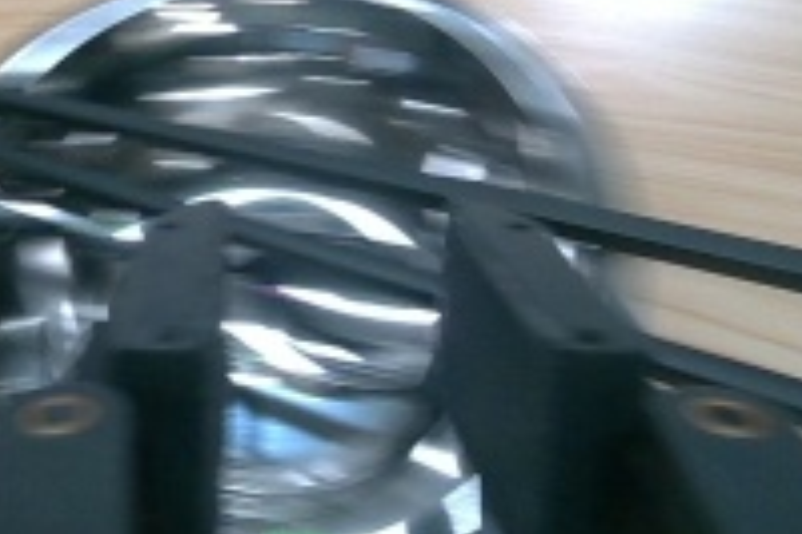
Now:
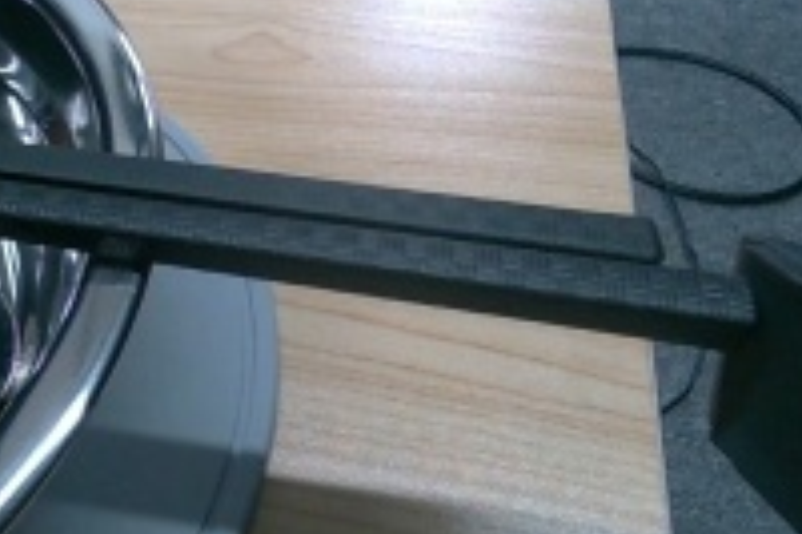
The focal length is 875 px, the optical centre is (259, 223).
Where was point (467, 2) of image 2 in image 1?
[790, 48]
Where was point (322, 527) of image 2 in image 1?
hidden
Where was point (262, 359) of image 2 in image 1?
hidden
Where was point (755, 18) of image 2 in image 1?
out of view
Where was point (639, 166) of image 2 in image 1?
out of view
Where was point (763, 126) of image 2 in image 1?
out of view
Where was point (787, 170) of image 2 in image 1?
out of view
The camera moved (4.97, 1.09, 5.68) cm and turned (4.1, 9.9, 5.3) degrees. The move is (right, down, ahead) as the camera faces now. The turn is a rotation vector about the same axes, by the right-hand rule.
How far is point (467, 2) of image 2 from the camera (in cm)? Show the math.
Same point in image 1: (790, 48)
Lens distortion: small
Corrected for the turn = (790, 48) rotated by (-4.1, -9.9, -5.3) degrees = (583, 87)
Shift in x = 583 - 467 = 116 px
Pixels from centre = 583 - 259 = 324 px
Depth = (focal length * move right - pixels from centre * move ahead) / shift = (875 * 4.97 - 324 * 5.68) / 116 = (4348.75 - 1840.32) / 116 = 2508.43 / 116 = 21.6 cm
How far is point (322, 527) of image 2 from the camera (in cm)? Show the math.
Same point in image 1: hidden, so can't triangulate
Depth by eye ~ 12.9 cm
